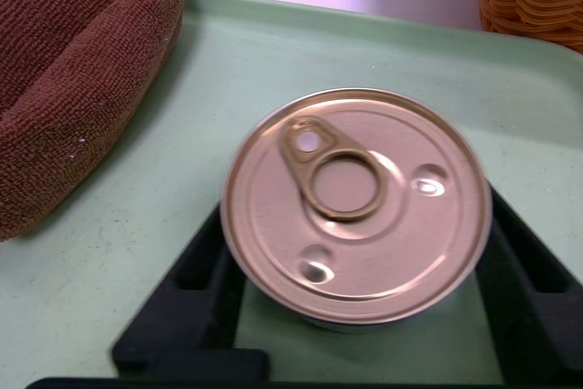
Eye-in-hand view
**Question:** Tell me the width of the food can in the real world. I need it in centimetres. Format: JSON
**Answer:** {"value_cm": 6.4}

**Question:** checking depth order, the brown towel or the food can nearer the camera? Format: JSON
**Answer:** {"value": "food can"}

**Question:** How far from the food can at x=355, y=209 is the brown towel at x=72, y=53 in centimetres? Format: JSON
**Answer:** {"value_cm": 10.1}

